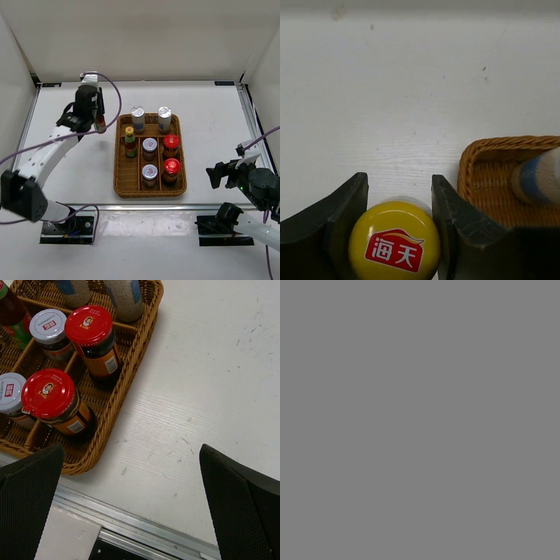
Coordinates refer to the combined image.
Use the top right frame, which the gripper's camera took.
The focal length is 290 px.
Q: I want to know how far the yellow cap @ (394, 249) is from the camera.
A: It's 9.1 cm away.
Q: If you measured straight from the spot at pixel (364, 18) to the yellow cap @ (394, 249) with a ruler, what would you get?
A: approx 45.2 cm
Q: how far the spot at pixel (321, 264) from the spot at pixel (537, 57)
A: roughly 46.9 cm
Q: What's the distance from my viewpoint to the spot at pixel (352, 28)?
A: The spot at pixel (352, 28) sits about 46.2 cm away.
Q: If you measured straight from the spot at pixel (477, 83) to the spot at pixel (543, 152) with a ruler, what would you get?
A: Straight line: 14.5 cm.
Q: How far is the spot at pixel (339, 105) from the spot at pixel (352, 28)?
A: They're about 13.7 cm apart.
